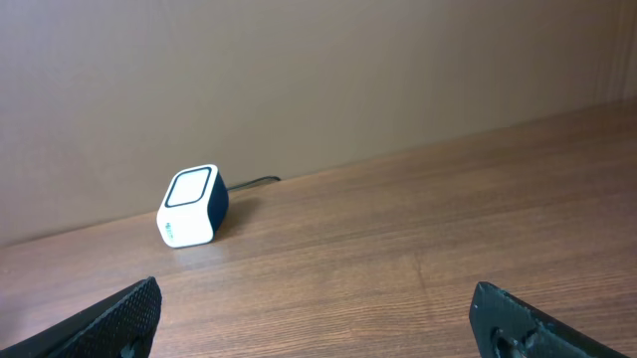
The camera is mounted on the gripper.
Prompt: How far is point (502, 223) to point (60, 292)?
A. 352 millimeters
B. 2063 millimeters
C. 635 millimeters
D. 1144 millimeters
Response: C. 635 millimeters

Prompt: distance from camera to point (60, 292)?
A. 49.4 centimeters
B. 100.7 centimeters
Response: A. 49.4 centimeters

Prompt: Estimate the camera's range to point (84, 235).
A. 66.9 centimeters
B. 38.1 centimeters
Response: A. 66.9 centimeters

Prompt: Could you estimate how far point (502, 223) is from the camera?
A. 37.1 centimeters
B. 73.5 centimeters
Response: A. 37.1 centimeters

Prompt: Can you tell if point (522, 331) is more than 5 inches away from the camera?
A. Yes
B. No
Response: B. No

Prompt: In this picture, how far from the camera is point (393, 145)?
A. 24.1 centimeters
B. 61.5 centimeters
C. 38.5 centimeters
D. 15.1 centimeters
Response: B. 61.5 centimeters

